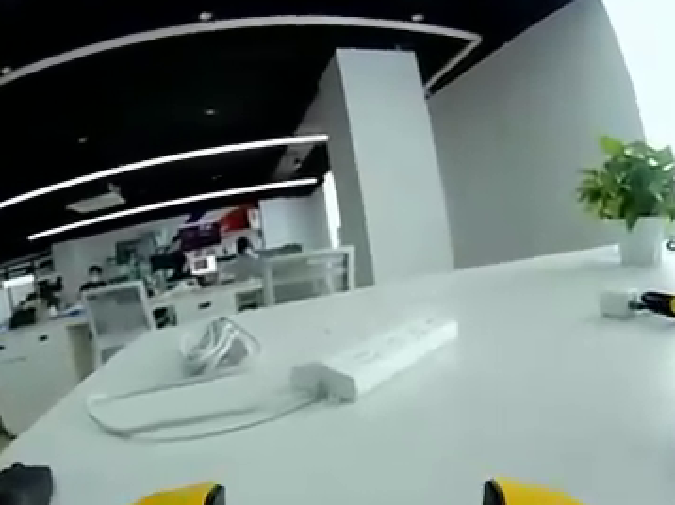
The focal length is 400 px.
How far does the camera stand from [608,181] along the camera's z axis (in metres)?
0.914

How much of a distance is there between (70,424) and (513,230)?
3498mm

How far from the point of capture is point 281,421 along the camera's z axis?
1.014 feet

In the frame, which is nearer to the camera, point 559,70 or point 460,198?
point 559,70

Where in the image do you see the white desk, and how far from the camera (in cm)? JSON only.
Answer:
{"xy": [513, 394], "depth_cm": 29.1}

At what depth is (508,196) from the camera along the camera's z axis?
328.2 cm

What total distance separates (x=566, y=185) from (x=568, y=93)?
0.707 m

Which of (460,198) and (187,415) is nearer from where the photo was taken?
(187,415)

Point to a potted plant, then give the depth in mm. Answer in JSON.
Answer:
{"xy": [636, 191], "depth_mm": 816}

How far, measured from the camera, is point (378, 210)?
10.458 ft

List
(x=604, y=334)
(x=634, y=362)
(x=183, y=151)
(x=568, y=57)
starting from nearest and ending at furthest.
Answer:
(x=634, y=362) → (x=604, y=334) → (x=568, y=57) → (x=183, y=151)

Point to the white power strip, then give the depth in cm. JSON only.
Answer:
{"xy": [376, 357], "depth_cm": 37.3}

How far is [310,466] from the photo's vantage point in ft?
0.781

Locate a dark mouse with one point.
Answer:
(14, 500)

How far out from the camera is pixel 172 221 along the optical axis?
5.157 m

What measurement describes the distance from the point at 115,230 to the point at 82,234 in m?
0.585

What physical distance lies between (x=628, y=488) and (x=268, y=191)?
18.300ft

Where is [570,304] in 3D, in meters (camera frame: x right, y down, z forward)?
(0.364, 0.072, 0.545)

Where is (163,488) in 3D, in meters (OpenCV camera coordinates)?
(-0.122, 0.159, 0.220)

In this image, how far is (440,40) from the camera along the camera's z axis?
10.430 ft

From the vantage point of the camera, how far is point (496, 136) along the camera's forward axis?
129.55 inches
